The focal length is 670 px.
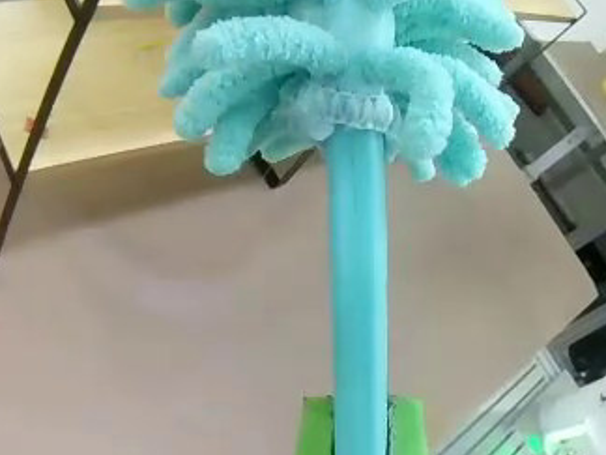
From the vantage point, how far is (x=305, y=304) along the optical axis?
0.822 m

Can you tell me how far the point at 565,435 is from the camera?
42.47 inches

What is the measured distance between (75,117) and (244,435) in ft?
1.179

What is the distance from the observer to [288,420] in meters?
0.716

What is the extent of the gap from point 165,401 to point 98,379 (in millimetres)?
73

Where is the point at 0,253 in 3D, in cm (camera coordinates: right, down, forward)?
(-31.4, 2.2, 65.7)

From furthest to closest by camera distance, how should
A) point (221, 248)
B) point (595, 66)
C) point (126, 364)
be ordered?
point (595, 66) → point (221, 248) → point (126, 364)

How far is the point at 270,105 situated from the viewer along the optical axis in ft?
0.392

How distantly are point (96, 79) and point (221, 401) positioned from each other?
350mm

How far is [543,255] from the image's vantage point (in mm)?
1172

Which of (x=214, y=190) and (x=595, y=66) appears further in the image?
(x=595, y=66)

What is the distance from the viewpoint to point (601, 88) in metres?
2.062

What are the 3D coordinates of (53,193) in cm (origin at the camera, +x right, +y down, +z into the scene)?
(-28.1, -4.1, 72.9)

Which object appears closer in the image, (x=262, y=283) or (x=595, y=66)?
(x=262, y=283)

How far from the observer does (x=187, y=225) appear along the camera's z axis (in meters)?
0.798

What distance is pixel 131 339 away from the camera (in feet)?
2.221

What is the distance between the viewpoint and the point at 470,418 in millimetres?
864

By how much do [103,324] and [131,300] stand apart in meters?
0.045

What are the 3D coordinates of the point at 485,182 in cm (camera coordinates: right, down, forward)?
(33.1, -8.5, 120.1)

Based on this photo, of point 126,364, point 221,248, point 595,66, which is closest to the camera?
point 126,364

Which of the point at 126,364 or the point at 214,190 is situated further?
the point at 214,190

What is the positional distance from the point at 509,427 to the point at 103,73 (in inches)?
33.65

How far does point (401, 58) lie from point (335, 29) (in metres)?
0.013
